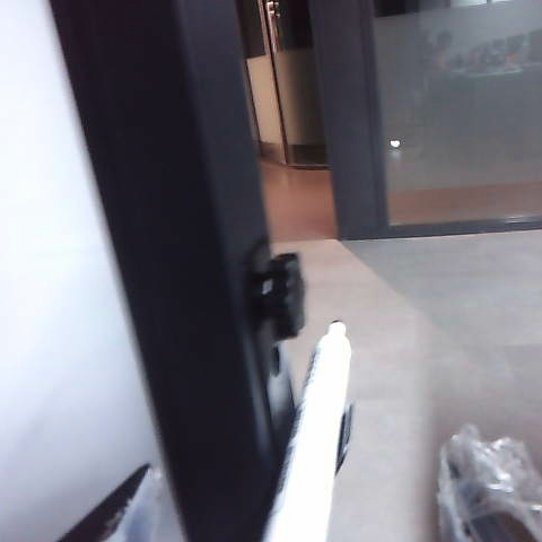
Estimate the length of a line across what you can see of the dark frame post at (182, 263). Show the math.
True span ~ 3.7 cm
Edge pixels: (121, 279), (269, 242)
Span in pixels = sqrt((269 - 121)**2 + (279 - 242)**2) = 153 px
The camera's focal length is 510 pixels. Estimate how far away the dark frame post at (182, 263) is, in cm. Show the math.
Distance from the camera = focal length * true span / span in pixels = 510 * 3.7 / 153 = 12.3 cm
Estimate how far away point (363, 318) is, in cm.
214.5
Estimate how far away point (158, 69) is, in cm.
10.6
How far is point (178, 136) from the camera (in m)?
0.11
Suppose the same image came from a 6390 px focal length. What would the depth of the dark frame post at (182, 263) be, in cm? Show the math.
Distance from the camera = focal length * true span / span in pixels = 6390 * 3.7 / 153 = 154.5 cm
